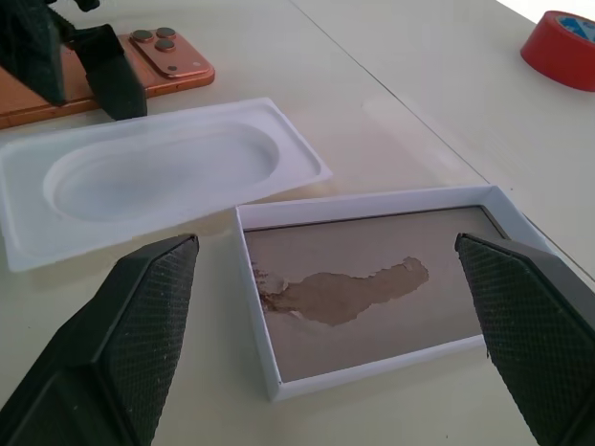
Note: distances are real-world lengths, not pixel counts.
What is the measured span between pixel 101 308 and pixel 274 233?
0.166 metres

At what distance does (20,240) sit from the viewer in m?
0.190

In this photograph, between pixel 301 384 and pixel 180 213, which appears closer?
pixel 301 384

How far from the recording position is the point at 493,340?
84mm

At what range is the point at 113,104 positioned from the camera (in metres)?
0.248

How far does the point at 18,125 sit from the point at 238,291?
0.611 ft

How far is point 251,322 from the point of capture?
18.7 cm

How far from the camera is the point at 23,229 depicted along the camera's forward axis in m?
0.195

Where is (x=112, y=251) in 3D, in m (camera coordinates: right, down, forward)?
(-0.098, 0.015, 0.198)

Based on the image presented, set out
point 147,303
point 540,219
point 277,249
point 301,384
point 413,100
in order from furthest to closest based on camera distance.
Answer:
point 413,100 → point 540,219 → point 277,249 → point 301,384 → point 147,303

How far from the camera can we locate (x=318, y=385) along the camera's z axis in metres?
0.170

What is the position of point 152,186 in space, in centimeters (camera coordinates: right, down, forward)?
(-9.0, -2.3, 23.3)

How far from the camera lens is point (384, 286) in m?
0.218

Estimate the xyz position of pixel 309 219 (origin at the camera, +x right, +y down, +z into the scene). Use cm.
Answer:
(0.8, -0.2, 23.9)

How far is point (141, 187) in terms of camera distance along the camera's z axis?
9.12 inches

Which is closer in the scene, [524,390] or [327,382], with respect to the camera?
[524,390]

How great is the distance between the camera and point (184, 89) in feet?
1.001

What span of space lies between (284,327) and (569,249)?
0.230m

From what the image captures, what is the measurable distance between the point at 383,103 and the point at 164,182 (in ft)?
0.742

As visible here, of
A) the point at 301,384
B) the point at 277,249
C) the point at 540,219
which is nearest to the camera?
the point at 301,384

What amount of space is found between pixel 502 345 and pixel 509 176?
0.950 ft

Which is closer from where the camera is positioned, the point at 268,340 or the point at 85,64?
the point at 268,340

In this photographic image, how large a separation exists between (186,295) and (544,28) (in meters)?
0.572
